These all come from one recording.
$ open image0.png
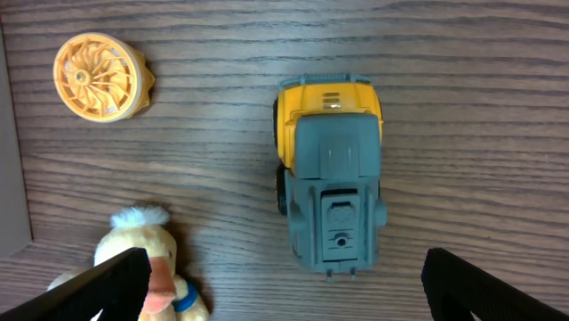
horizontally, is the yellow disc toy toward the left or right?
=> Left.
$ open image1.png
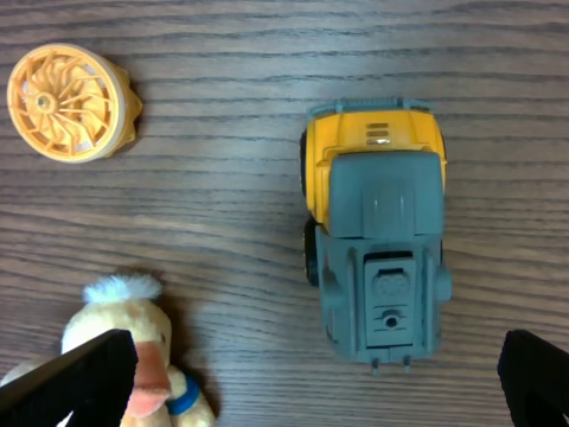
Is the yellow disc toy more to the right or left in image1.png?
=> Left.
